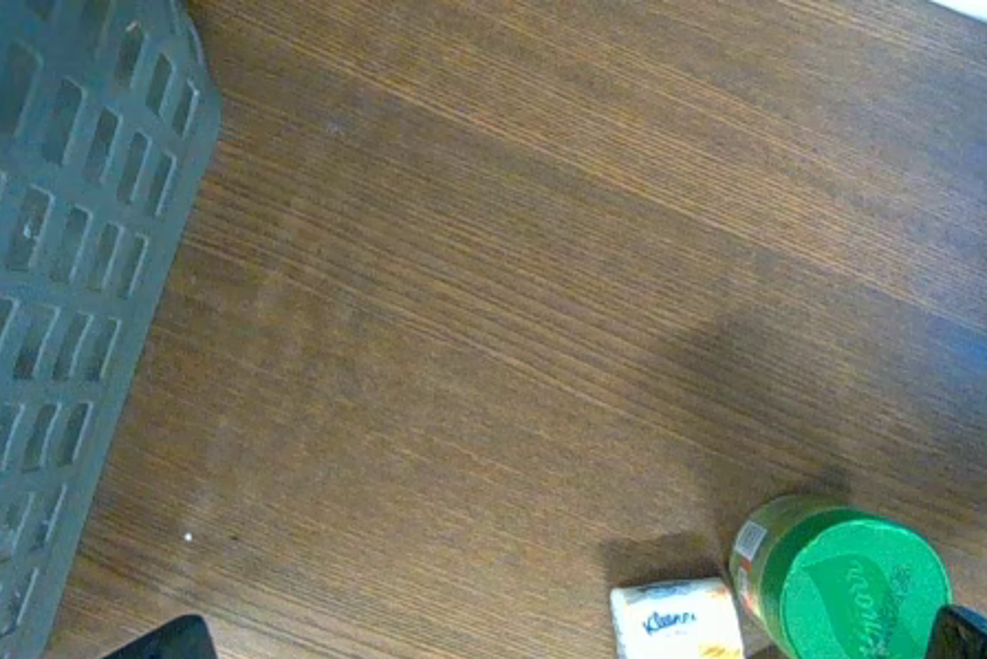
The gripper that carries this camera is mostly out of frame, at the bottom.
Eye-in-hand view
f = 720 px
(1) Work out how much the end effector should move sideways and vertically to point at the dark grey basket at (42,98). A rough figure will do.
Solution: 16 cm to the left, 6 cm up.
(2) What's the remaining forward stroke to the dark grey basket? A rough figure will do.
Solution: 16 cm.
